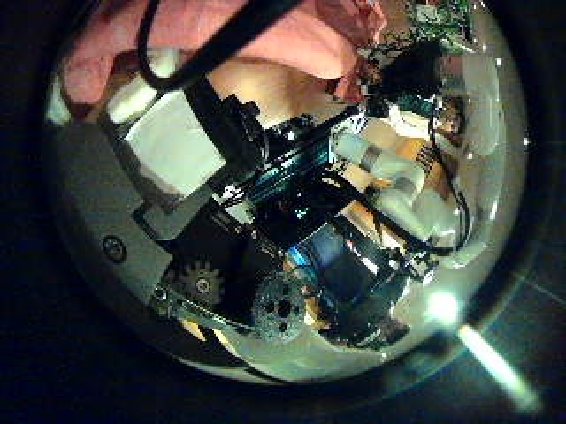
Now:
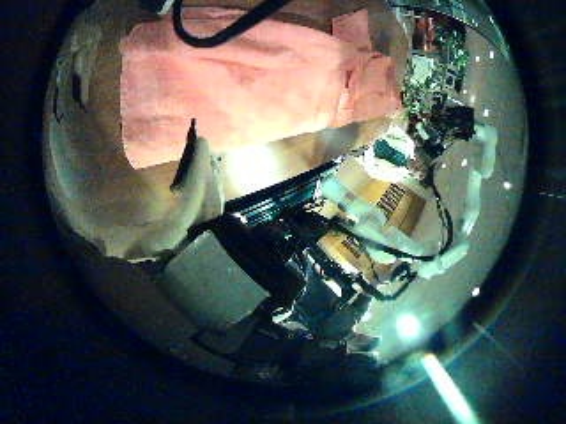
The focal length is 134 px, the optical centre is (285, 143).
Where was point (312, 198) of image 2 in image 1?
[328, 162]
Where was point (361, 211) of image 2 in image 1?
[390, 170]
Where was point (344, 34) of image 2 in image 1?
out of view
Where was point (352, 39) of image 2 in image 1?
out of view
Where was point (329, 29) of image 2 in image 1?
out of view
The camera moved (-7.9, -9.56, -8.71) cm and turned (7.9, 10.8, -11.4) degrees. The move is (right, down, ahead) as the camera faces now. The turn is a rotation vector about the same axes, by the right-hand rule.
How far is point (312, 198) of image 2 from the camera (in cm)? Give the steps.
Match in image 1: (328, 162)
Lens distortion: small
Without the rotation = (328, 162) rotated by (-7.9, -10.8, 11.4) degrees = (296, 186)
Disparity in x = 296 - 312 = -16 px
Pixels from centre = 296 - 285 = 11 px
Depth = (focal length × move right - pixels from centre × move ahead) / disparity = (134 × (-7.9) - 11 × (-8.71)) / (-16) = (-1058.6 - (-95.81)) / (-16) = -962.79 / (-16) = 60.2 cm
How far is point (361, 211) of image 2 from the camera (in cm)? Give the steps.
Match in image 1: (390, 170)
Lens distortion: too large to triangulate
Estimated depth ≈ 44.0 cm
